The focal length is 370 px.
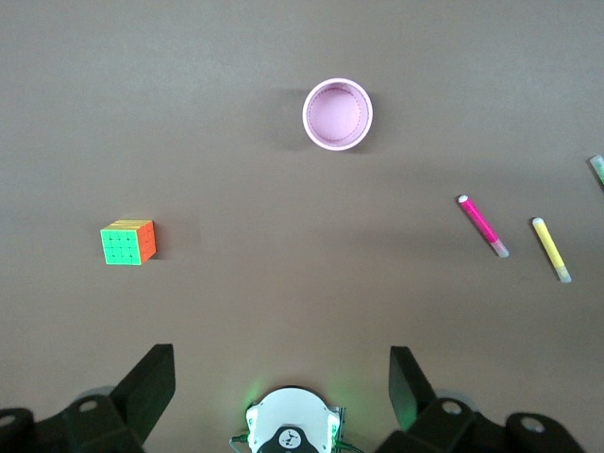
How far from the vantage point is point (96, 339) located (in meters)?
0.71

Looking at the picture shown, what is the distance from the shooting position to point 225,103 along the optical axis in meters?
0.57

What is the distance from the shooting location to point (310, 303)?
66.4 centimetres

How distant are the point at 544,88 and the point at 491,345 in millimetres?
448

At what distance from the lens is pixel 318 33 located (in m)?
0.53

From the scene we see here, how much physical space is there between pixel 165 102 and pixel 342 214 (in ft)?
1.09

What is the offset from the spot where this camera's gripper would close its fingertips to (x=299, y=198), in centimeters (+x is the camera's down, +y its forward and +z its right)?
(-11.5, 44.3, 0.2)

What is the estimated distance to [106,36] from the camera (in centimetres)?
54.3

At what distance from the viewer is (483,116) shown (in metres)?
0.56

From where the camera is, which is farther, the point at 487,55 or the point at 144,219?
the point at 144,219

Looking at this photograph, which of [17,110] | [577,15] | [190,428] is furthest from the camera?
[190,428]

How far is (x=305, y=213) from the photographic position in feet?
2.01

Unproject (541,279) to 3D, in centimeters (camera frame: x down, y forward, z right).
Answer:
(8.6, 63.1, 41.2)

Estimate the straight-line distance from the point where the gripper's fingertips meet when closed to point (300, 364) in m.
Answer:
0.58

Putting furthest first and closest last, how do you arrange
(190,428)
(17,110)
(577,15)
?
(190,428)
(17,110)
(577,15)

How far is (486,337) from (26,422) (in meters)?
0.72

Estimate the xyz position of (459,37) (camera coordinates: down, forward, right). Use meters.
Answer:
(-0.279, 0.524, 0.223)

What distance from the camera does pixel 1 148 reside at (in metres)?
0.60

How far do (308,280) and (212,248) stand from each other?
0.18 meters

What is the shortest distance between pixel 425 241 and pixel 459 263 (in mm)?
74

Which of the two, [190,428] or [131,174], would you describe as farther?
[190,428]

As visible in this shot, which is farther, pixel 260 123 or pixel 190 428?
pixel 190 428

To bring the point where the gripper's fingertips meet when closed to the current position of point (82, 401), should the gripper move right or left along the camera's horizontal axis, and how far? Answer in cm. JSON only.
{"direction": "left", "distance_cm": 5.4}

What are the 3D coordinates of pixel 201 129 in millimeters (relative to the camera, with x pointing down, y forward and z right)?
(-160, 580, -164)

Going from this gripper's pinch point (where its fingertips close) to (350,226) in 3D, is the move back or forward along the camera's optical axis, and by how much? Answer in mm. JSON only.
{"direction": "forward", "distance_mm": 453}

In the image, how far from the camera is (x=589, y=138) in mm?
558

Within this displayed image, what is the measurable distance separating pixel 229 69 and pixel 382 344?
1.781ft
